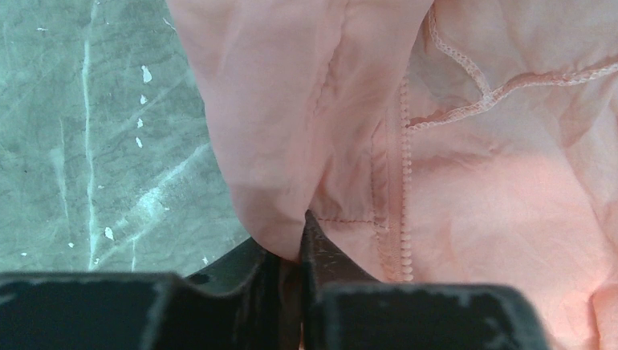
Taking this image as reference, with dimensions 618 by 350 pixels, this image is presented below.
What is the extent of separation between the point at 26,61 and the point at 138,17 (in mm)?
48

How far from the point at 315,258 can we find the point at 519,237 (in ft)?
0.477

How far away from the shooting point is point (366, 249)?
6.71 inches

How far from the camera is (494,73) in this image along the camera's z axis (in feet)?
0.505

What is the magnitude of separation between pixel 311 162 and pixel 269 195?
29mm

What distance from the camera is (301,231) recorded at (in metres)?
0.112

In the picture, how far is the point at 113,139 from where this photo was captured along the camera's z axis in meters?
0.151

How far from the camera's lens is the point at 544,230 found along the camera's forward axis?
0.183 m

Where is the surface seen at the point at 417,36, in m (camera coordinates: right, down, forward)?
(0.047, -0.059, 0.147)

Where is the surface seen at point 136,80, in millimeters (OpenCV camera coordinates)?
(-72, -39, 143)

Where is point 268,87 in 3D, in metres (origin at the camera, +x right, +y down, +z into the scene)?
(-0.013, -0.028, 0.111)

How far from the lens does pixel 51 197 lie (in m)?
0.159

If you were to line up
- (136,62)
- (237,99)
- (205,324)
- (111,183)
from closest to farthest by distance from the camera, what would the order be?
(205,324) → (237,99) → (136,62) → (111,183)

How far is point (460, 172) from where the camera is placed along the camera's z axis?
17.1 centimetres

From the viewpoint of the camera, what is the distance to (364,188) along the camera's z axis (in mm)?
163

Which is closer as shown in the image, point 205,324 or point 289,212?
point 205,324

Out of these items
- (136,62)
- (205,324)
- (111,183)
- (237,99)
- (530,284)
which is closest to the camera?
(205,324)

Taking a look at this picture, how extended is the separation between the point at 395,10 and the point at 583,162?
0.126 metres

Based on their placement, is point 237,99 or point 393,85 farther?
point 393,85

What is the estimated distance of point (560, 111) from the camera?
163 mm

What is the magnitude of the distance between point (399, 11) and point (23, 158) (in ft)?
0.559

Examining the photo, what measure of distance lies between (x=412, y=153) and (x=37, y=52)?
16.2 centimetres

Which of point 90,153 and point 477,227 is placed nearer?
point 90,153
